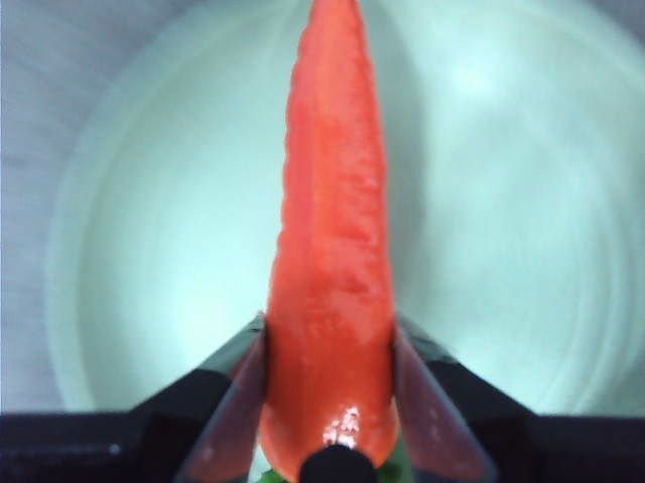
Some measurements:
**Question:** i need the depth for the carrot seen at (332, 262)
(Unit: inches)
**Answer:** 4.7in.

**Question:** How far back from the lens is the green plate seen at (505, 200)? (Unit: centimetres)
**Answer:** 15.1cm.

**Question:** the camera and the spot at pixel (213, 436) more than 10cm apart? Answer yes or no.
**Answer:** No.

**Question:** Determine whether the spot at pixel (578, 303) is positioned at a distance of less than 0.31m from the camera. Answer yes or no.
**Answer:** Yes.

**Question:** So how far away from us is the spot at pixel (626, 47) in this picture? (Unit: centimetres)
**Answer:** 14.8cm.

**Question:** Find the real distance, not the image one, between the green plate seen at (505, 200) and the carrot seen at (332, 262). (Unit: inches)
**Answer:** 2.7in.

